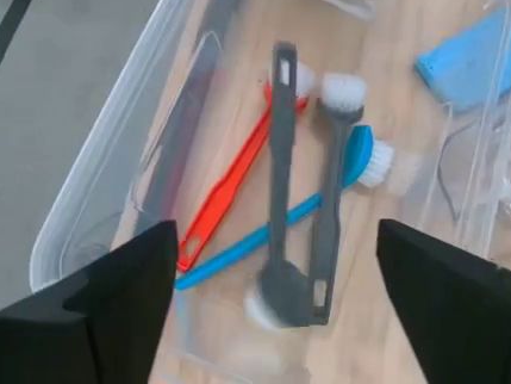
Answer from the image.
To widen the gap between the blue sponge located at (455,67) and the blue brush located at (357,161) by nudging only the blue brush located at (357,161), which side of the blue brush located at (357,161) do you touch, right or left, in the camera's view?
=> right
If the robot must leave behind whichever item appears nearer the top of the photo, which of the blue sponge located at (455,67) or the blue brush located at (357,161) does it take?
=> the blue brush
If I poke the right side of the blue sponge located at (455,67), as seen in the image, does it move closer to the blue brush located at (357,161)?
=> yes
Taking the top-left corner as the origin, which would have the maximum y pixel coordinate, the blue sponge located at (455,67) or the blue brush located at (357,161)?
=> the blue brush
